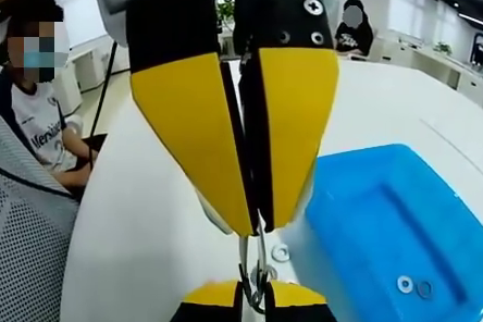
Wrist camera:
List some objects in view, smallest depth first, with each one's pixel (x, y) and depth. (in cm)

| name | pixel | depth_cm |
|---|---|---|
| white cabinet | [89, 69] | 275.7 |
| white cabinet | [383, 51] | 307.2 |
| white cabinet | [122, 63] | 335.7 |

